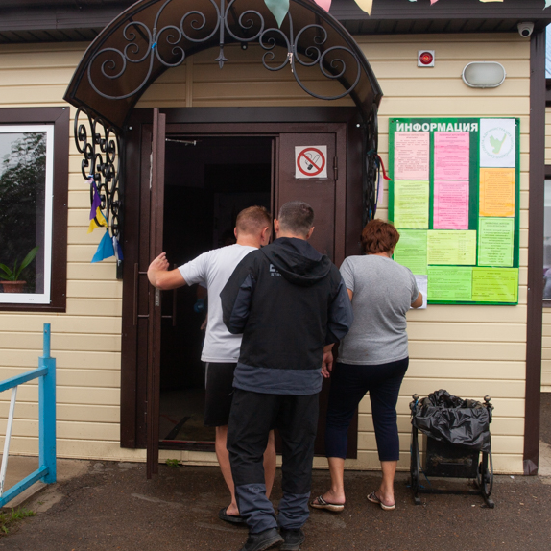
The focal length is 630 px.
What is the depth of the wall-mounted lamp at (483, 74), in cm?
442.2
